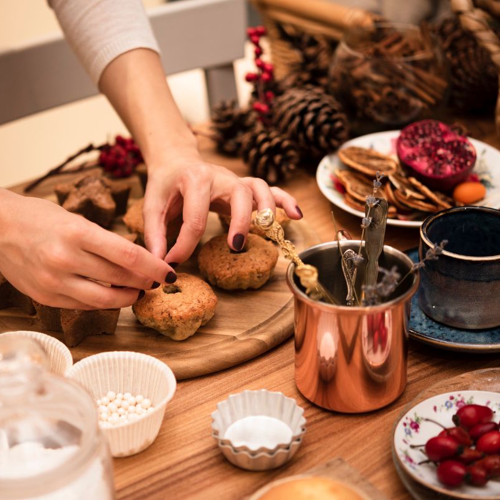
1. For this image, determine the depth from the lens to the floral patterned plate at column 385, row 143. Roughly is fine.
1.03m
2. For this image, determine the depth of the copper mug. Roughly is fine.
0.71m
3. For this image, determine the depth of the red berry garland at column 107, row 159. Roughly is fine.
1.04m
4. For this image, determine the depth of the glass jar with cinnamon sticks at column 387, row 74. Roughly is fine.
1.03m
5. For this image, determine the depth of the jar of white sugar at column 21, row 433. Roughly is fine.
0.65m
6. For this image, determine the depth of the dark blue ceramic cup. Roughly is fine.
0.76m
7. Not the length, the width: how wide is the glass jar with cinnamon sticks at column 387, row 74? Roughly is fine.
0.11m
